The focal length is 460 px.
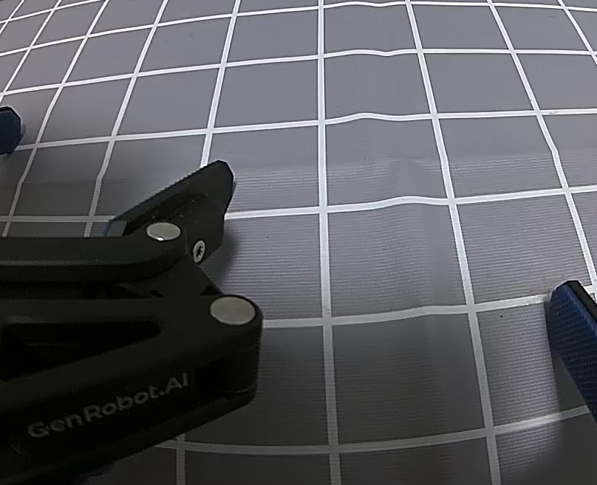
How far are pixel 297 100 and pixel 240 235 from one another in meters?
0.054

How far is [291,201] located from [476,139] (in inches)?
2.51

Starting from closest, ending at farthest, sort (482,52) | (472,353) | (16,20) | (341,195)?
(472,353) → (341,195) → (482,52) → (16,20)

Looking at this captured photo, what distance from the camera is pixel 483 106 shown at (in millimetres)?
145

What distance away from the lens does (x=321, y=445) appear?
0.341ft

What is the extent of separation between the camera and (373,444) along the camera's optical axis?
0.337 ft

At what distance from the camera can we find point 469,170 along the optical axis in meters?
0.134

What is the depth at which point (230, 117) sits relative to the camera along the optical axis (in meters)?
0.153

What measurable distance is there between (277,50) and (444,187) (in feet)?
0.281

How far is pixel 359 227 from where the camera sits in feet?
0.427

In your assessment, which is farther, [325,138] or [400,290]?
[325,138]

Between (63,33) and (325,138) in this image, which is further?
(63,33)

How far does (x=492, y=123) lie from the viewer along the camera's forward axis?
0.141 meters

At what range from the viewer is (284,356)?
0.379 feet

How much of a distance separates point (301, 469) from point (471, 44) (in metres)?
0.161

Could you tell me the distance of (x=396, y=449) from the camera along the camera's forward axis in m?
0.101

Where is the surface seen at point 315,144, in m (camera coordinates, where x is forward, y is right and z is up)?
(0.145, 0.005, 0.032)

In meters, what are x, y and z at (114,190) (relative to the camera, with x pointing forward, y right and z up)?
(0.144, -0.062, 0.015)

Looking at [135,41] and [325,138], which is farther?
[135,41]

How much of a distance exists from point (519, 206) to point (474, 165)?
20 millimetres

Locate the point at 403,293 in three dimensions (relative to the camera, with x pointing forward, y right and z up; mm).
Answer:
(119, 28, -14)

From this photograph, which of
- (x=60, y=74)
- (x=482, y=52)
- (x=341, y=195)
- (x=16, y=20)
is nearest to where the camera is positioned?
(x=341, y=195)

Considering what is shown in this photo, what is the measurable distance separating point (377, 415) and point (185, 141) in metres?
0.106
